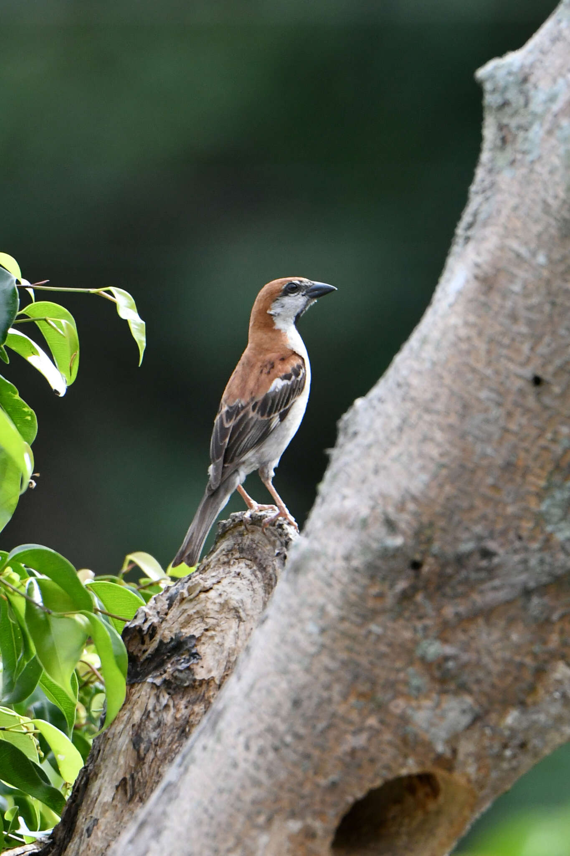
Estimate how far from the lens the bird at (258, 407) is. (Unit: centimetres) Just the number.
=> 56.4
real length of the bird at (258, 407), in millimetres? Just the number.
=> 127
